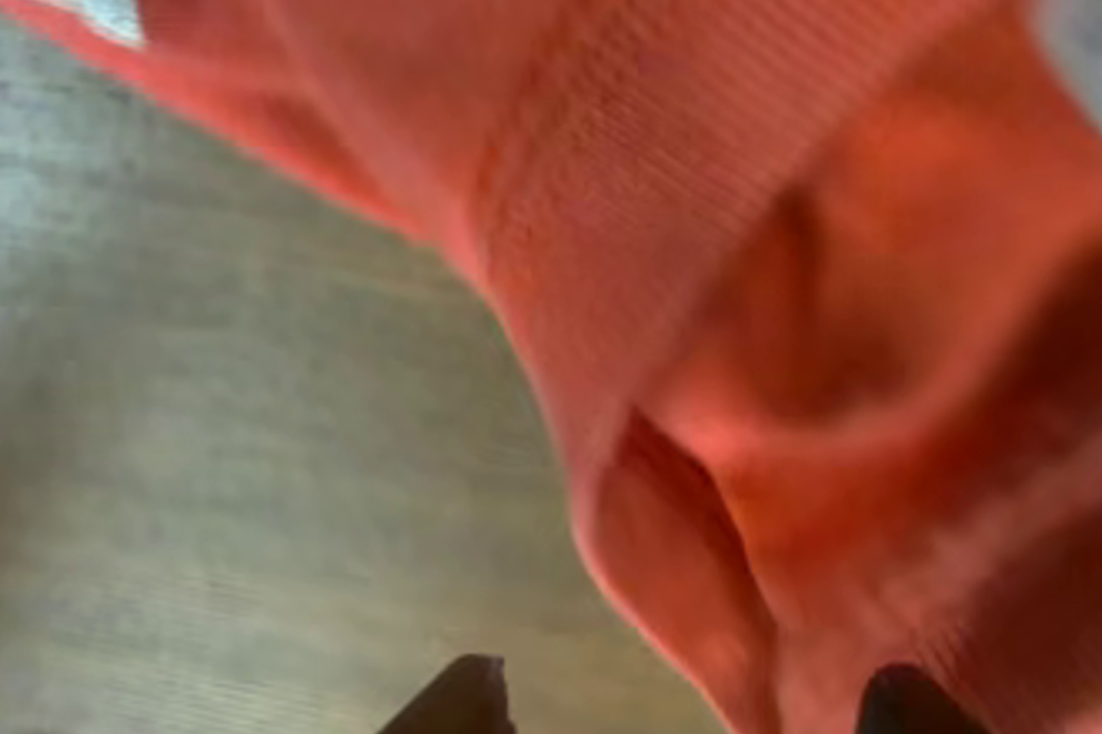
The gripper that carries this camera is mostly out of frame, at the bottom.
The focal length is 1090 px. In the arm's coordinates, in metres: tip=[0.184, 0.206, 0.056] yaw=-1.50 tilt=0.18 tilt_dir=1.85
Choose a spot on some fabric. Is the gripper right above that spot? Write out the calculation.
Fabric: at (836, 375)
Going straight down, the gripper lands at: (759, 391)
Error right in the picture ≈ 0.009 m
Error up in the picture ≈ 0.001 m
Picture right, in the arm's axes = (cos(yaw), sin(yaw)) = (cos(-1.50), sin(-1.50)) = (0.071, -0.997)
Picture up, in the arm's axes = (-sin(yaw), cos(yaw)) = (0.997, 0.071)
Move = error right * picture right + error up * picture up = 0.009 * (0.071, -0.997) + 0.001 * (0.997, 0.071) = (0.002, -0.009) m
Target = tip + move = (0.184, 0.206) + (0.002, -0.009) = (0.186, 0.197) m
Distance to move = sqrt(0.002^2 + (-0.009)^2) = 0.009 m
Lined up (within 0.02 m)? 0.009 < 0.02, so yes
